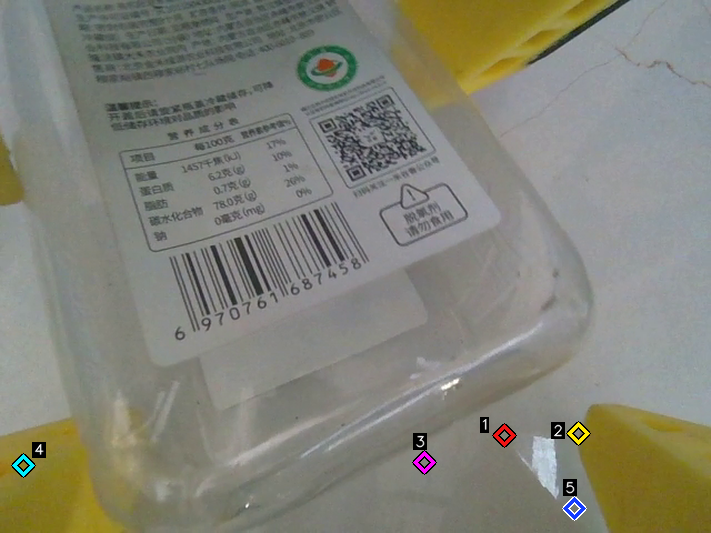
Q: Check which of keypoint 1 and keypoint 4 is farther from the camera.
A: Between keypoint 4 and keypoint 1, the one that lies farther from the camera is keypoint 1.
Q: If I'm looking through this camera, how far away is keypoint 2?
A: The scene depth at keypoint 2 is 113 mm.
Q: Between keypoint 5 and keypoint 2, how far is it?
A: A string stretched from keypoint 2 to keypoint 5 would measure 18 mm.
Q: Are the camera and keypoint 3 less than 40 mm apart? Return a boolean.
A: false
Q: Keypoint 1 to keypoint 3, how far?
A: A string stretched from keypoint 1 to keypoint 3 would measure 22 mm.
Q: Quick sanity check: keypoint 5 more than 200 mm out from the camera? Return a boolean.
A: false
